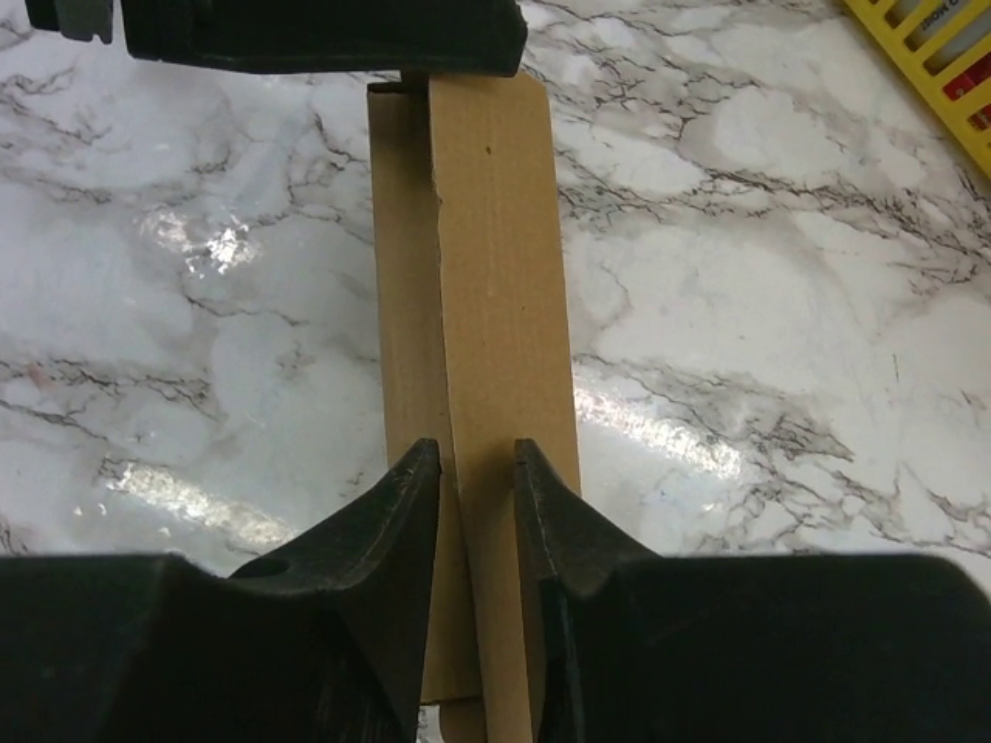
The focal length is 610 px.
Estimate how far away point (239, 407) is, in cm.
25.7
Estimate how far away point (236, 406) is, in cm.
25.7
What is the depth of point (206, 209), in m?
0.26
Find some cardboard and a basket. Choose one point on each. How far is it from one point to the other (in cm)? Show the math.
Cardboard: at (473, 313), depth ≈ 15.5 cm
Basket: at (917, 31), depth ≈ 26.6 cm
Gap across the image ≈ 23.5 cm
Depth gap = 26.6 − 15.5 = 11.1 cm
Distance = √(gap across the image² + depth gap²) = √(23.5² + 11.1²) = 26.0 cm
